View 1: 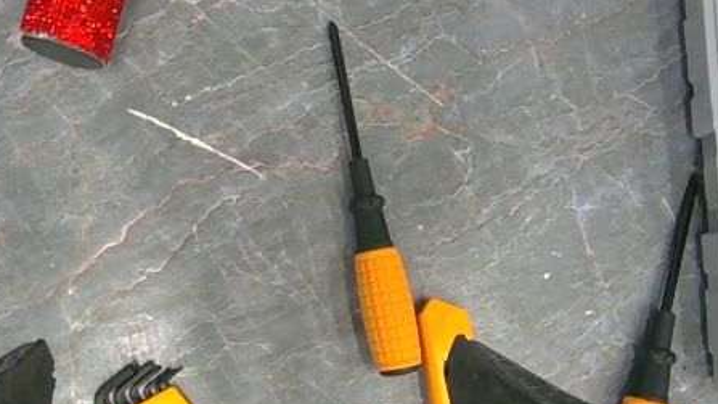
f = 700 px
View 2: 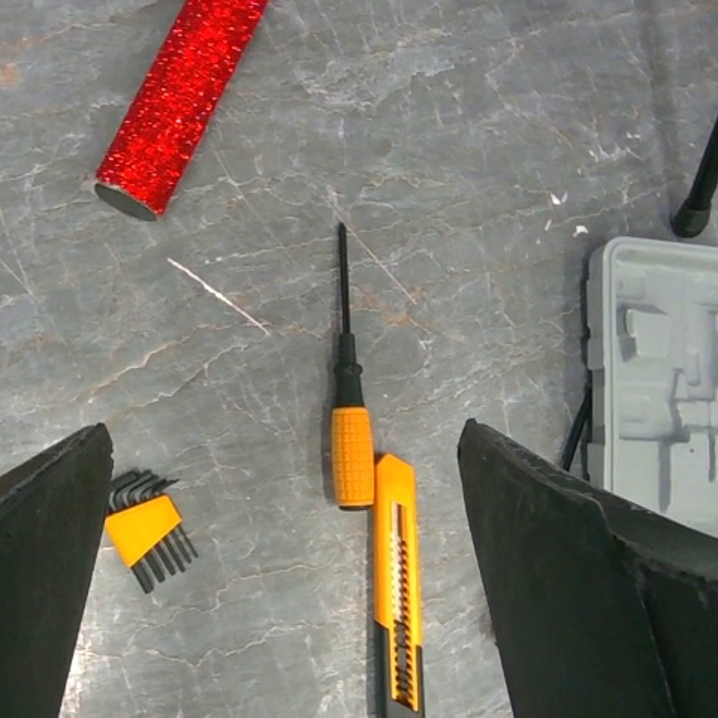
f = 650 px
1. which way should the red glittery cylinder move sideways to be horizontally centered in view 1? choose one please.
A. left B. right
B
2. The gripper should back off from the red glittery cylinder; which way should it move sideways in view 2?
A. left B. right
B
